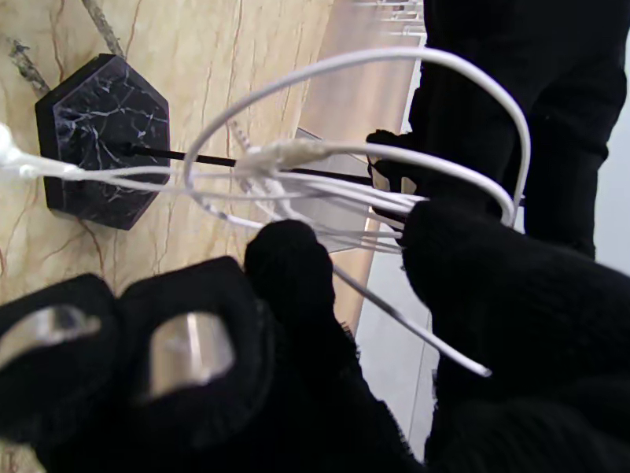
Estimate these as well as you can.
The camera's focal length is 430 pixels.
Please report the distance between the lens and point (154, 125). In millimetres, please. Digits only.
274
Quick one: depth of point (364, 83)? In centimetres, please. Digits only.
66.8
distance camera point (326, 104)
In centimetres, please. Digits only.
64.9
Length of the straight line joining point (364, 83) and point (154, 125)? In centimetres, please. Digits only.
46.5
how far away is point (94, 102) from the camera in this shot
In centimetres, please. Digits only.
22.7
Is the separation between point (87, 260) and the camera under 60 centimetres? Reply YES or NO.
YES
